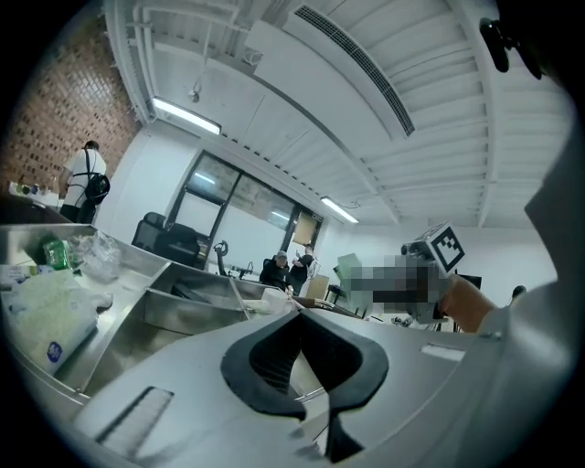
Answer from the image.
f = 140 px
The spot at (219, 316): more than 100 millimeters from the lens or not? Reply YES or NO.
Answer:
YES.
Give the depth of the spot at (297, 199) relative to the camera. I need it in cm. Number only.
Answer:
325.3
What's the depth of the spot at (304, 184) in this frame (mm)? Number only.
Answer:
3008
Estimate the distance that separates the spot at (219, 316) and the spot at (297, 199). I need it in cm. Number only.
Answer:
319.3
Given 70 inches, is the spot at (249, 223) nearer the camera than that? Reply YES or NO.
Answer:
NO.
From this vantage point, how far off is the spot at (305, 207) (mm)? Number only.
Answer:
3460
